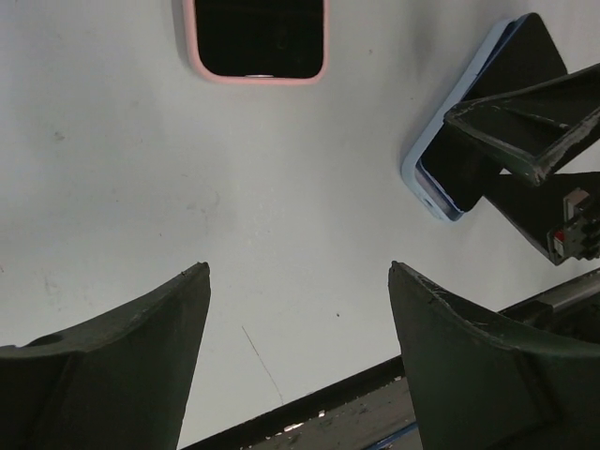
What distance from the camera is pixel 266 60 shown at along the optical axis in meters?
0.188

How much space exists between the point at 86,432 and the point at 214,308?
15.1 cm

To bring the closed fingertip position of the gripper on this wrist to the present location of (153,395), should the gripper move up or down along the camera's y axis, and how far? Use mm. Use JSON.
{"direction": "down", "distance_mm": 25}

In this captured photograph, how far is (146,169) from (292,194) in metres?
0.084

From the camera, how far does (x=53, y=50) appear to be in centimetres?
15.7

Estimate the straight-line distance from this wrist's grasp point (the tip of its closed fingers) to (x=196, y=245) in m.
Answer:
0.079

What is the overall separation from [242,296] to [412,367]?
5.08 inches

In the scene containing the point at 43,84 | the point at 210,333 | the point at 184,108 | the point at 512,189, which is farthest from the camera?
the point at 512,189

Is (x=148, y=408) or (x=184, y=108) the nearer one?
(x=148, y=408)

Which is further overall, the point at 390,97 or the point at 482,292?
the point at 482,292

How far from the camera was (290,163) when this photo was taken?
0.221 m

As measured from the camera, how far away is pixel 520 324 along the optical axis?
0.277 feet

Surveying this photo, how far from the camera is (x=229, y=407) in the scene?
9.36 inches

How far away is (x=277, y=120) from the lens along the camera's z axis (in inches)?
8.30

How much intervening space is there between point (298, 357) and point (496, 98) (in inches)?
8.20

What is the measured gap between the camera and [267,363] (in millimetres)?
245

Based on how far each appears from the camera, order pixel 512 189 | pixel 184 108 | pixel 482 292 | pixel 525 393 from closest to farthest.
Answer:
pixel 525 393
pixel 184 108
pixel 512 189
pixel 482 292

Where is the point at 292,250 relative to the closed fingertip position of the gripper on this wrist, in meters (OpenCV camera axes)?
(-0.003, -0.002, 0.085)

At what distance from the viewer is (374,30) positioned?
0.227 m

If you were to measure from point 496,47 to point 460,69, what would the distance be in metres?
0.028

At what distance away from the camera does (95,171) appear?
0.174 meters

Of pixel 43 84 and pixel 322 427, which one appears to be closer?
pixel 43 84

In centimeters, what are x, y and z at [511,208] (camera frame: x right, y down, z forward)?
(16.1, -1.3, 27.3)

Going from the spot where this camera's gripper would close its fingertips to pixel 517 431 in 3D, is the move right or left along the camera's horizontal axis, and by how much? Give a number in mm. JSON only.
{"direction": "right", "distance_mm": 41}

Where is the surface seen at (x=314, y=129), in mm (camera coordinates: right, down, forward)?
(9, -59, 223)

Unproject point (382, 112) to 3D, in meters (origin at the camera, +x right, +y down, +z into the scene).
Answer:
(0.056, -0.077, 0.243)

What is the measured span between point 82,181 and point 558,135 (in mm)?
232
